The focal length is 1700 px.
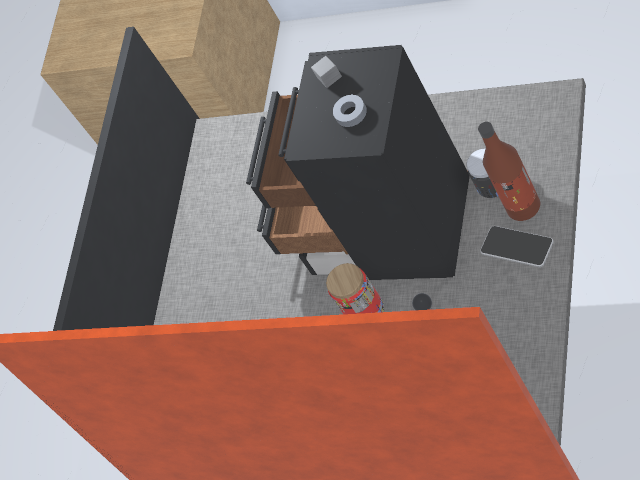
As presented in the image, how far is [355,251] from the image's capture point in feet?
11.859

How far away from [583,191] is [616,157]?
0.138 meters

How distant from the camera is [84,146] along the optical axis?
18.250ft

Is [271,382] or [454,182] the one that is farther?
[454,182]

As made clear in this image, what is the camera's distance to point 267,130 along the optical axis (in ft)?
11.629

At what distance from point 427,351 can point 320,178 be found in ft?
1.719

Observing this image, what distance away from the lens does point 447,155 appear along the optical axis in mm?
3627

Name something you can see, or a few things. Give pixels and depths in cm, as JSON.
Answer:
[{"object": "ball", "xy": [422, 302], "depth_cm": 358.8}, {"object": "phone", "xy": [517, 246], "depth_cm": 361.3}]

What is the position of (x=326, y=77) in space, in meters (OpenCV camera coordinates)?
(0.013, -0.324, 3.385)

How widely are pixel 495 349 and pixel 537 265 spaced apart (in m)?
0.636

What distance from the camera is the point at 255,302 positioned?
12.450ft

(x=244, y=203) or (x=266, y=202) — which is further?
(x=244, y=203)

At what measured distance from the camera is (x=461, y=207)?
3703 mm

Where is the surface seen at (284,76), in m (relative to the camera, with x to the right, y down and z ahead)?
(-0.113, -0.521, 5.408)

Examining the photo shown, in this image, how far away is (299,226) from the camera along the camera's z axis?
146.75 inches

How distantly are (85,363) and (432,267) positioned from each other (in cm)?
80.1

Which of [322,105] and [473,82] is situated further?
[473,82]

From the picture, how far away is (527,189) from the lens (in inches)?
141.00
